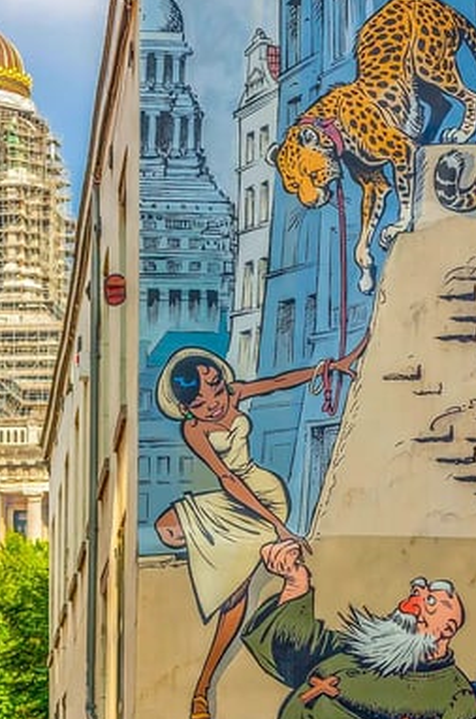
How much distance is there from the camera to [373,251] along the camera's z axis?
52.8 ft

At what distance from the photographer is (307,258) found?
634 inches

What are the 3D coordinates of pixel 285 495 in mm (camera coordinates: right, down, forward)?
(300, 869, 15756)

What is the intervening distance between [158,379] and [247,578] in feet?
4.66

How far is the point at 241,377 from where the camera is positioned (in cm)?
1594

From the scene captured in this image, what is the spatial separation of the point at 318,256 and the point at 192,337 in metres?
0.98

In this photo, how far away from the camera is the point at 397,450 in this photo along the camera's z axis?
1591 centimetres

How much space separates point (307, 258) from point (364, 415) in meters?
1.08

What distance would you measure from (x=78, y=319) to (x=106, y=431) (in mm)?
6592

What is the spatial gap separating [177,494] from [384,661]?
169cm

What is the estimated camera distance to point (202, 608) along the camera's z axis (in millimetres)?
15597

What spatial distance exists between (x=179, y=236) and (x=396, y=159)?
4.91ft

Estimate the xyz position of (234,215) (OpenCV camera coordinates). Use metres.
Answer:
(-0.02, -0.94, 16.20)

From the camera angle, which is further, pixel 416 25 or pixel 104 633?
pixel 104 633

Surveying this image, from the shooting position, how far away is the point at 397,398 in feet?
52.4

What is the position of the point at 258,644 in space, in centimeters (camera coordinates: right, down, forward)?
(13, 179, 1554)

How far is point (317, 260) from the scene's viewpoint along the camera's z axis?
1609 cm

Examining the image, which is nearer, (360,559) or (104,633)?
(360,559)

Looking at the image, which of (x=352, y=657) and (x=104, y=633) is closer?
(x=352, y=657)

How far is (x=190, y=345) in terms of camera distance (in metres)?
16.0

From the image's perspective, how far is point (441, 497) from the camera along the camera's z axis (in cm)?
1586
